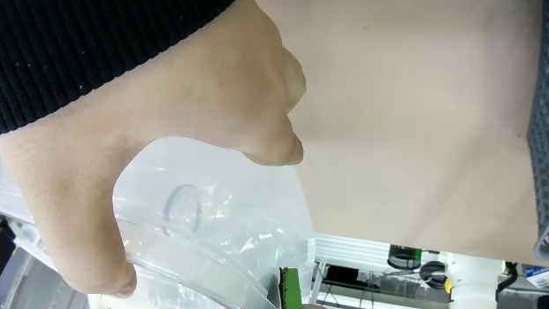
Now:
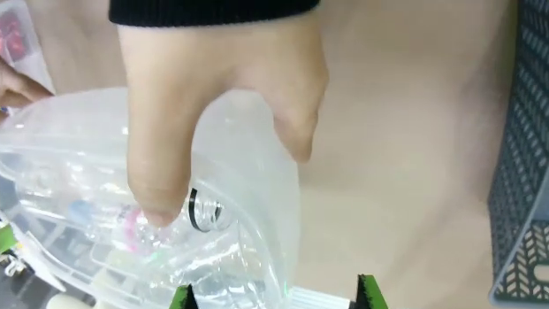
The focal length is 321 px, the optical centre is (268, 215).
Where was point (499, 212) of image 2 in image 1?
[541, 152]
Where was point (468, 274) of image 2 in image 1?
[510, 213]
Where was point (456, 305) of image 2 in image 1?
[499, 245]
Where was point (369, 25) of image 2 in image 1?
out of view
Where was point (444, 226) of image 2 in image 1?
[481, 165]
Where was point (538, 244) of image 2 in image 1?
out of view
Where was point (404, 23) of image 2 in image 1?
out of view
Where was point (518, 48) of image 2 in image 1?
out of view
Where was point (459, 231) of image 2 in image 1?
[498, 169]
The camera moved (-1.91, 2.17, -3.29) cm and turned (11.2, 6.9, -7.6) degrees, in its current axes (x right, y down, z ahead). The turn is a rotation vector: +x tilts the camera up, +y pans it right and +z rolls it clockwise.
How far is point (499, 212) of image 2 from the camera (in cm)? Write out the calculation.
Match in image 1: (541, 152)
Lens distortion: too large to triangulate
Depth by eye ≈ 27.1 cm
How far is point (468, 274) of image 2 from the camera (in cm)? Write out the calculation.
Match in image 1: (510, 213)
Lens distortion: too large to triangulate
Depth by eye ≈ 41.2 cm
